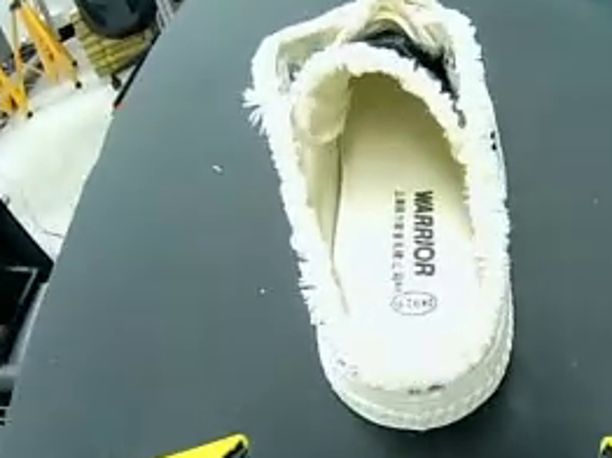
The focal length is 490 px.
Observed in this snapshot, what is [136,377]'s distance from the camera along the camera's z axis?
230 millimetres

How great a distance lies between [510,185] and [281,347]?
0.147 m

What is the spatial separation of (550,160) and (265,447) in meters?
0.216

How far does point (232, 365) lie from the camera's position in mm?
221

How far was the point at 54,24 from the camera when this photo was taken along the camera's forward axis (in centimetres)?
295.2

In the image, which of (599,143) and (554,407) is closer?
(554,407)

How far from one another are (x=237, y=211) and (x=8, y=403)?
1.018 meters

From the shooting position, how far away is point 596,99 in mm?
282

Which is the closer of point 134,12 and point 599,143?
point 599,143

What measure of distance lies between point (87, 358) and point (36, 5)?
132.06 inches

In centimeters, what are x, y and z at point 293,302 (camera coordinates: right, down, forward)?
(-0.7, 3.5, 23.5)

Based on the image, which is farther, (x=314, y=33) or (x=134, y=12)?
(x=134, y=12)

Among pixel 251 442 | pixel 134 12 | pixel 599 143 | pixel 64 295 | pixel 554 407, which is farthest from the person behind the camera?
pixel 134 12

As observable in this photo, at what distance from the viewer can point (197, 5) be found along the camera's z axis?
55.2 centimetres

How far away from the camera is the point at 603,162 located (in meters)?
0.245

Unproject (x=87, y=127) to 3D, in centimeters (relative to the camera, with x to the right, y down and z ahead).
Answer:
(-110.8, -50.2, 225.0)

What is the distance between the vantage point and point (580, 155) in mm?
252

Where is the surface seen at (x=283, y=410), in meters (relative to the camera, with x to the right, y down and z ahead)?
(-0.012, 0.076, 0.200)

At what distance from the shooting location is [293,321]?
0.228 m

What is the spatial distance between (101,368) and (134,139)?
0.200m

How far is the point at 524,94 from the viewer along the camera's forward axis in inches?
11.81

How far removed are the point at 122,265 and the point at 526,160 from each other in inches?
9.71

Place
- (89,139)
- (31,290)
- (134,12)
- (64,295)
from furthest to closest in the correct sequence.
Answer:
(89,139) → (134,12) → (31,290) → (64,295)
